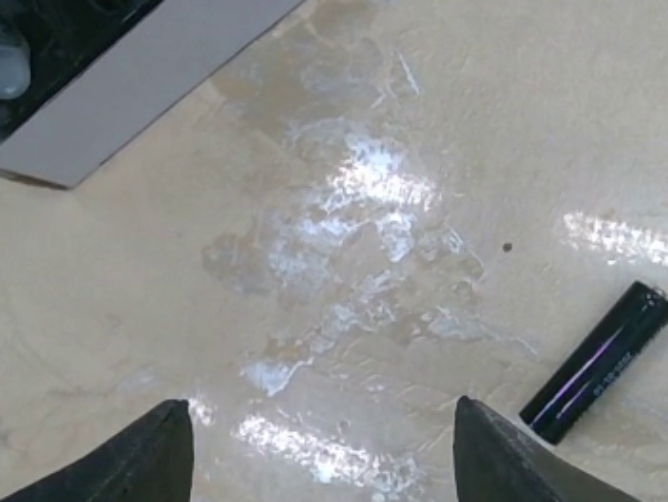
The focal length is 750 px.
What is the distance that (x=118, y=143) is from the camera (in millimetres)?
359

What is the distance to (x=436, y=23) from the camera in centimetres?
31.6

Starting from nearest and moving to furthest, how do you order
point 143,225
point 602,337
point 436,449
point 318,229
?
1. point 602,337
2. point 436,449
3. point 318,229
4. point 143,225

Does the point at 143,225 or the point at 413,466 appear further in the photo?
the point at 143,225

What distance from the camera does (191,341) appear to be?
340mm

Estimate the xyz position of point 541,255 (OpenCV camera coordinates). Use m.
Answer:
(0.080, 0.002, 0.290)

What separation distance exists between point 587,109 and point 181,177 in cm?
17.8

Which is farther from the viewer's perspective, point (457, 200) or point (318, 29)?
point (318, 29)

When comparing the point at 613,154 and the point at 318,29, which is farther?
the point at 318,29

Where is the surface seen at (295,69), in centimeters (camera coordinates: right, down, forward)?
(-1.7, -7.9, 33.6)

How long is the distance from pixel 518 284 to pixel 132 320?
17.9cm

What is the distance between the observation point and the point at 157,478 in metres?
0.114

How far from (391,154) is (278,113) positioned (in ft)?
0.184

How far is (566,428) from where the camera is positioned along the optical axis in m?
0.268

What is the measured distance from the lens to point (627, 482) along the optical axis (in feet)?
0.884

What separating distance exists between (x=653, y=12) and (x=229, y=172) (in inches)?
7.19

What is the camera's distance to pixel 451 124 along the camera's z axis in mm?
308

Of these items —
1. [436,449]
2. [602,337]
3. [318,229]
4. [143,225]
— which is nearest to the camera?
[602,337]

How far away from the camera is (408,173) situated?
313mm

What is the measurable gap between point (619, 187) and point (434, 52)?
92 millimetres

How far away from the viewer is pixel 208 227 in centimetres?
34.3

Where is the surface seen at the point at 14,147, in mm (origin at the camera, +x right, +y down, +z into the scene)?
(-136, -44, 321)

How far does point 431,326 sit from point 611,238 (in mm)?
76
